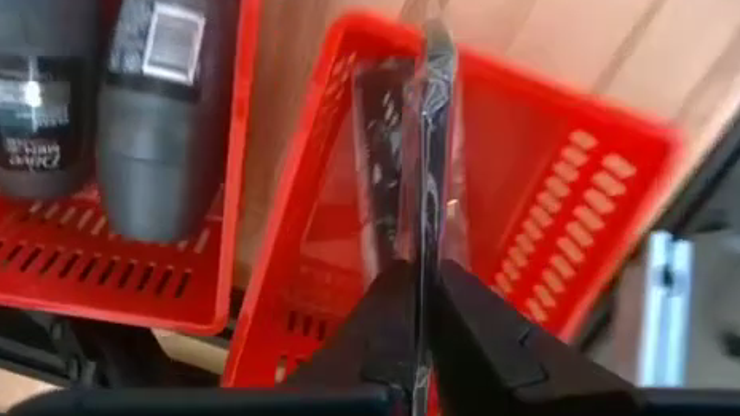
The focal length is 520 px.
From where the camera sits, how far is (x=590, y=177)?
0.18 metres

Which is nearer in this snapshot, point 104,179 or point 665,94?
point 104,179

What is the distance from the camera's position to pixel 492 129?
204 millimetres

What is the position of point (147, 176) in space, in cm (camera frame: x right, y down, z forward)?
(-7.4, -1.1, 17.2)

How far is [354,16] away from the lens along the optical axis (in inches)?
5.38

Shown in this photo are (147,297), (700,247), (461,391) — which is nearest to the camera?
(461,391)

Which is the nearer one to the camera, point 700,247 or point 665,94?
point 665,94

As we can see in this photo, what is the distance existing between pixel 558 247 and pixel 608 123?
0.05 meters

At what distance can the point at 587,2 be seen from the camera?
0.610ft

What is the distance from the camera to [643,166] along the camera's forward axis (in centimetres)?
16.0

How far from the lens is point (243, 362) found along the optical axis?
0.19 metres

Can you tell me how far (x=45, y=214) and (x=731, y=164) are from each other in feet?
0.94

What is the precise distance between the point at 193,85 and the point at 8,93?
59 mm

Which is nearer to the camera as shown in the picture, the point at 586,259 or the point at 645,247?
the point at 586,259

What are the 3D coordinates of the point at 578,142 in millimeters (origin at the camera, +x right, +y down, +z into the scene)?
(77, -24, 187)

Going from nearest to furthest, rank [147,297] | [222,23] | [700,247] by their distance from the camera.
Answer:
[222,23] < [147,297] < [700,247]

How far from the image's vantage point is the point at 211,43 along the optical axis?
16.6 cm

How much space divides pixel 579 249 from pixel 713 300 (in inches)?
4.58

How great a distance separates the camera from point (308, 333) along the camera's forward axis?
0.765 ft

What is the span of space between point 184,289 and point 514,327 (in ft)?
0.49

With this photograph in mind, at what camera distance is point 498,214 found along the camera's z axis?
8.62 inches

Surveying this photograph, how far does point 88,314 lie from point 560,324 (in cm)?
16.6

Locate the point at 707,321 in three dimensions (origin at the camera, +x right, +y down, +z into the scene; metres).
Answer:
(0.166, 0.056, 0.250)
